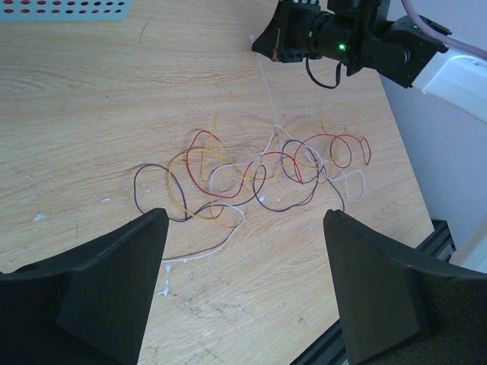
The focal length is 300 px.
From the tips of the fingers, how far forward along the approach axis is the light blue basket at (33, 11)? 10.8 in
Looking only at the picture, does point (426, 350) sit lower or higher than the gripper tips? Lower
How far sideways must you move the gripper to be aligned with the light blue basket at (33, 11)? Left by 9.0 in
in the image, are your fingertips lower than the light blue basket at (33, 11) Yes
